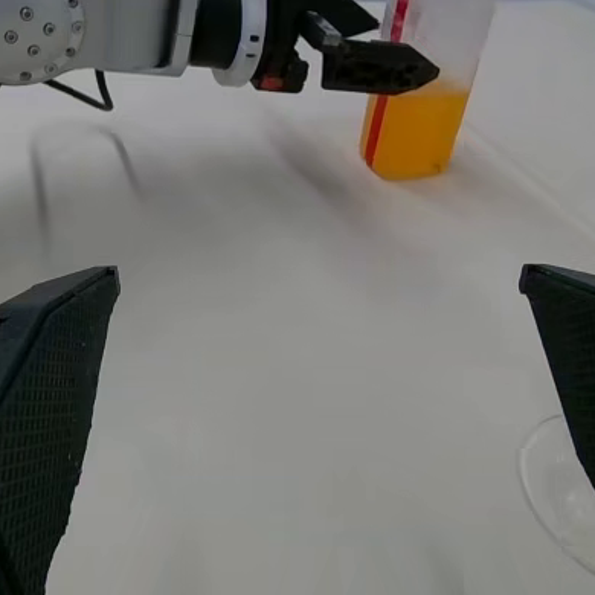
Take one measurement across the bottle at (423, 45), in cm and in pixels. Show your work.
Physical size ≈ 6.0 cm
Edges: (382, 34), (478, 60)
Apparent size = √((478 - 382)² + (60 - 34)²) = 99 px
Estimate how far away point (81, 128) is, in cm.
42.0
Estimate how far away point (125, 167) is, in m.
0.387
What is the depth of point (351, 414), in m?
0.249
